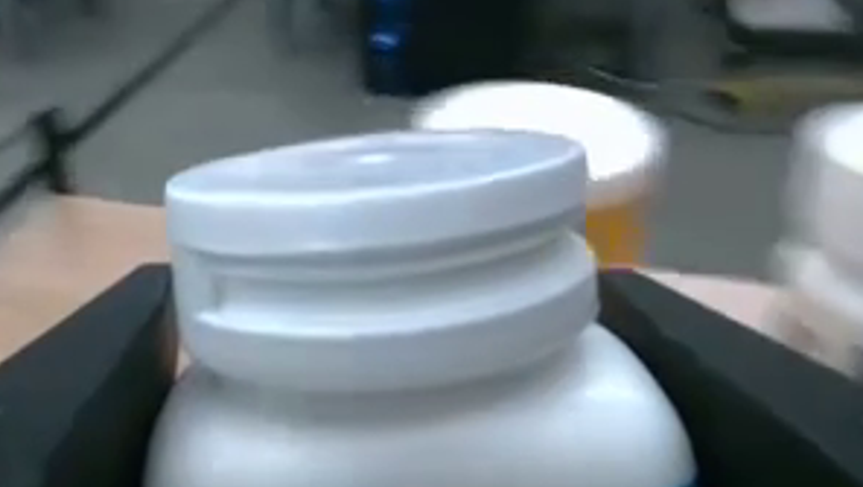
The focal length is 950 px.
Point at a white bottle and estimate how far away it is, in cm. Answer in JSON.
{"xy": [389, 468], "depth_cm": 7.2}
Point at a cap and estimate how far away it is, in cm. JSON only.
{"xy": [380, 211], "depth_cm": 7.3}
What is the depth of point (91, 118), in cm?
280.6
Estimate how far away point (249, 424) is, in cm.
7.7
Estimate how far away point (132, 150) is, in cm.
264.7
